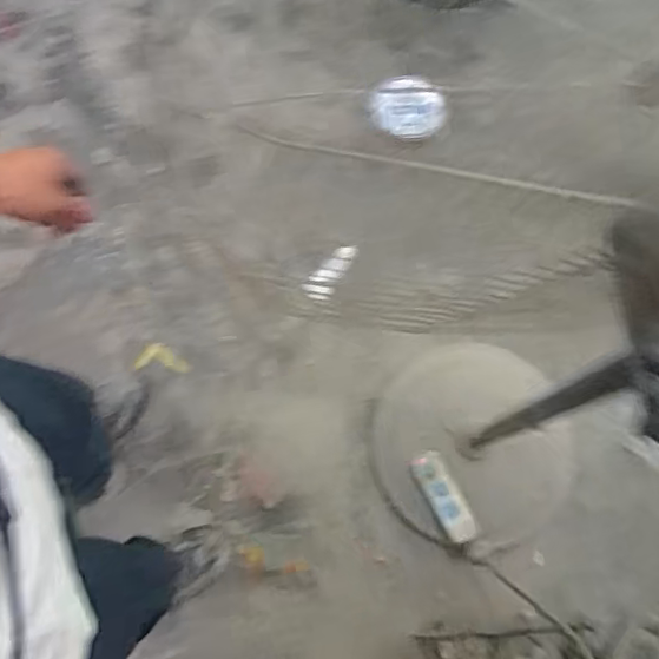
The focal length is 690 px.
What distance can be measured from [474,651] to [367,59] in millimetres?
1334

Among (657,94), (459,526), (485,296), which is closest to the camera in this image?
(459,526)

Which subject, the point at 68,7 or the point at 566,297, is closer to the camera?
the point at 566,297

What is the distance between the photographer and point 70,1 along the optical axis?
1.682 m

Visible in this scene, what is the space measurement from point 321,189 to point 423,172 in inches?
9.65

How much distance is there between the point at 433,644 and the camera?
132.3 cm

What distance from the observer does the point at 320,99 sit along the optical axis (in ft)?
5.491

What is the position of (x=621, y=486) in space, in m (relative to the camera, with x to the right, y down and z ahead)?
(0.606, 0.321, 1.458)

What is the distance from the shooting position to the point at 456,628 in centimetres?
132.8

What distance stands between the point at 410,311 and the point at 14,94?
1.113 metres

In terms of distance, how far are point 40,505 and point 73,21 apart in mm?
1501

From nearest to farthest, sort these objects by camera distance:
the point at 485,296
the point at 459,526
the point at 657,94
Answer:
the point at 459,526
the point at 485,296
the point at 657,94

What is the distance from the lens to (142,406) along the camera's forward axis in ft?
4.833

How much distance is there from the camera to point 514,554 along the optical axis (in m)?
1.380

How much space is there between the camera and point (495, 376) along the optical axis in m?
1.424

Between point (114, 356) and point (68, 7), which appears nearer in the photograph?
point (114, 356)

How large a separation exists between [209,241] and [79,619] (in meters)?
1.099

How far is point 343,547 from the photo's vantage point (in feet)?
4.653

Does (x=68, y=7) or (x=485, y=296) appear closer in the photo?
(x=485, y=296)

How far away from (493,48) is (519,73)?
91 millimetres

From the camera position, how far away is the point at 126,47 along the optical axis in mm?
1662

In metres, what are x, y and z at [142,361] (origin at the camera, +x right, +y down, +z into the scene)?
(-0.411, 0.067, 1.525)

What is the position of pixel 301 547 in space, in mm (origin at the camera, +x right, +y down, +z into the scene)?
(-56, 433, 1422)
